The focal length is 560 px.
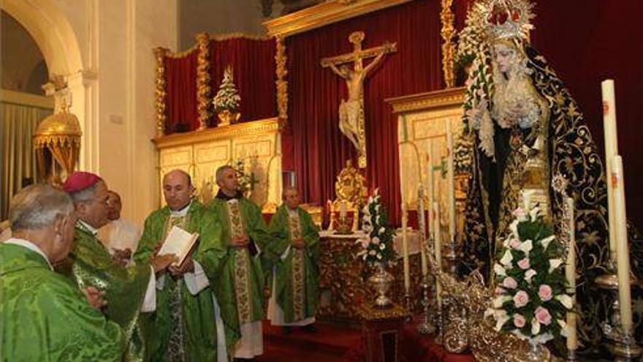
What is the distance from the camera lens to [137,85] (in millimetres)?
11672

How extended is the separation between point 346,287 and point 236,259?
1717 millimetres

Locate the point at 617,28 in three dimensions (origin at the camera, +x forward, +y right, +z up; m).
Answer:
(4.57, 2.40, 1.24)

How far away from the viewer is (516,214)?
2.26 m

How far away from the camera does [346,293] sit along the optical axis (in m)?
7.32

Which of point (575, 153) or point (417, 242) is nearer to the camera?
point (575, 153)

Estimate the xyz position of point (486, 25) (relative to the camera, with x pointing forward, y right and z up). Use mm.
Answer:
(3320, 970, 916)

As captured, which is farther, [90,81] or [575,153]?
[90,81]

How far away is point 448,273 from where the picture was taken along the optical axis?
346cm

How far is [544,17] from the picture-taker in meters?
5.21

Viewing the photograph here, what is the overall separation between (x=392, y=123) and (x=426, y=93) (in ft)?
3.24

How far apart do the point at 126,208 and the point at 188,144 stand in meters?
1.78

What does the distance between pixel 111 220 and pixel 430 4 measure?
18.5 ft

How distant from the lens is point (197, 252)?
4461 millimetres

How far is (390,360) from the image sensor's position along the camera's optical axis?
3727 mm

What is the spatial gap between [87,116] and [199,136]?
2159 mm

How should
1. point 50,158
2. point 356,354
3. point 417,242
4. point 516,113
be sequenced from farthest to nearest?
1. point 50,158
2. point 417,242
3. point 356,354
4. point 516,113

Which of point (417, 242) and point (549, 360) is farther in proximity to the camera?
point (417, 242)

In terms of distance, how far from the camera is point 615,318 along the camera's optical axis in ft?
7.61

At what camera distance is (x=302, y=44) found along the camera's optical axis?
33.4 feet

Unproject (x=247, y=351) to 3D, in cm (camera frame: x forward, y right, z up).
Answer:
(611, -80, -184)

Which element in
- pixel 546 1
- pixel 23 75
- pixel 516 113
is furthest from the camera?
pixel 23 75

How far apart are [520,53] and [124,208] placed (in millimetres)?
9641
